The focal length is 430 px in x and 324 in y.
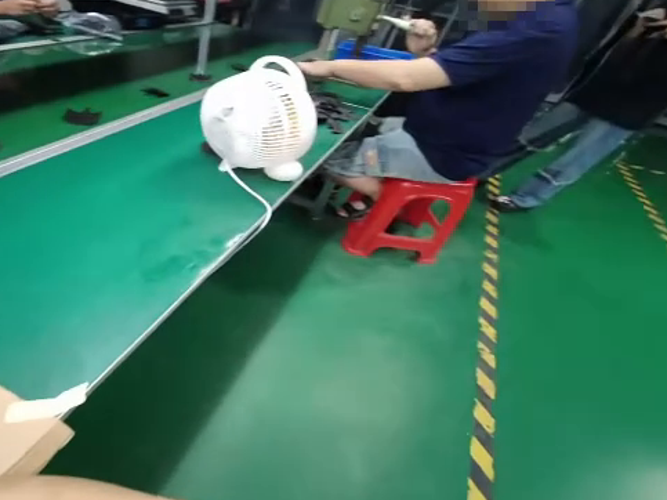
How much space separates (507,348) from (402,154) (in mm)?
1016

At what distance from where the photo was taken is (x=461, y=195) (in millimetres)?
1767

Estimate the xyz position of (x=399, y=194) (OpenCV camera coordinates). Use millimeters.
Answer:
(229, -284, 1737)

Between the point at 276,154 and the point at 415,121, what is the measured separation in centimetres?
95.1

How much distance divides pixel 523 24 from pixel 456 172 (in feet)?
1.99

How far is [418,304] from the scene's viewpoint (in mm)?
1696

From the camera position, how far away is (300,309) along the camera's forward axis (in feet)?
4.66

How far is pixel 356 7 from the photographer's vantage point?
129.3 centimetres

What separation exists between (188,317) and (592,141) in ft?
7.07

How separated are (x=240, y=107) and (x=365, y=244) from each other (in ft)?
3.93

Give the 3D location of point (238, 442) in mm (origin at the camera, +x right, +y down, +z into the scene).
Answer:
(-236, 611, 1044)

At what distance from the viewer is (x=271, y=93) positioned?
0.67m

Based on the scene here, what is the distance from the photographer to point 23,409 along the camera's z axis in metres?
0.34

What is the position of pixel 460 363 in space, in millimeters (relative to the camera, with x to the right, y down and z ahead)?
(388, 489, 1583)

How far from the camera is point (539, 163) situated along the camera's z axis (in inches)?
99.73

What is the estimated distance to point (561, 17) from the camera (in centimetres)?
119.7

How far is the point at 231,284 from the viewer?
53.07 inches
